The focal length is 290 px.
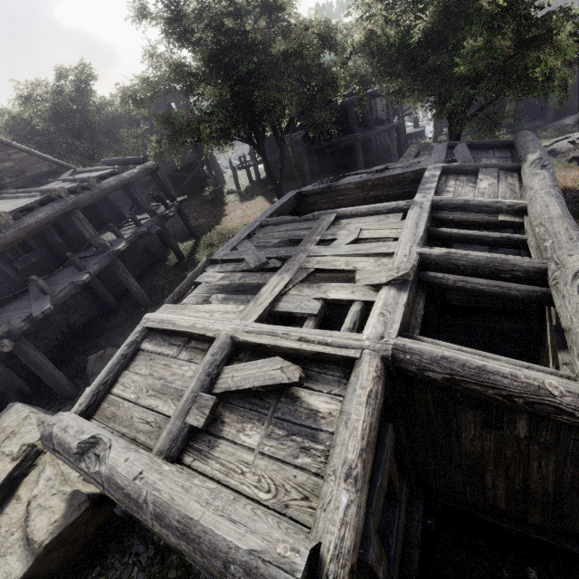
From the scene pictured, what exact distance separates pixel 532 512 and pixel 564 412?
1.98m

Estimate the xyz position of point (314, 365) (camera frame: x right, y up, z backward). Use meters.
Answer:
(0.32, -0.98, -3.76)

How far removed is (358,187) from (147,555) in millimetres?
10120

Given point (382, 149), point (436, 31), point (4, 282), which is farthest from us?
point (382, 149)

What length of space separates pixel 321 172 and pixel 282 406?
25067 millimetres

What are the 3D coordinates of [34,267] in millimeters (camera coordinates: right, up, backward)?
(-9766, 850, -11102)

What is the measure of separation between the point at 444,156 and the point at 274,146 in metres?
20.7

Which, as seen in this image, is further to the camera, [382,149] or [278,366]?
[382,149]

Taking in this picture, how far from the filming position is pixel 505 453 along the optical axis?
3469 mm

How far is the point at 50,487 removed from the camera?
4742mm

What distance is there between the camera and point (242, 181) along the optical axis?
29.4 meters

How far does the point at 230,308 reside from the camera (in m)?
5.21

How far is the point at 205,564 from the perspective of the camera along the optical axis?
2459 millimetres

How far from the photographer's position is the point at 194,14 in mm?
11844

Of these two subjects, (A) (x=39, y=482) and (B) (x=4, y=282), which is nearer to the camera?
(A) (x=39, y=482)

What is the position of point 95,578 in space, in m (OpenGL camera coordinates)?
(-3.39, -5.05, -5.06)

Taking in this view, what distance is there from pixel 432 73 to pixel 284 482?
1396 cm

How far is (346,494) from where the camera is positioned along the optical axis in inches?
100

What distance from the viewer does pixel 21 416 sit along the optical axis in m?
6.49

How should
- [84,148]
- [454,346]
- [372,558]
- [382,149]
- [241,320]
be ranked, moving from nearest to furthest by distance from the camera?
[372,558] < [454,346] < [241,320] < [84,148] < [382,149]

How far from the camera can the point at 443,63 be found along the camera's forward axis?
33.6ft

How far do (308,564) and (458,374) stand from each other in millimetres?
2235
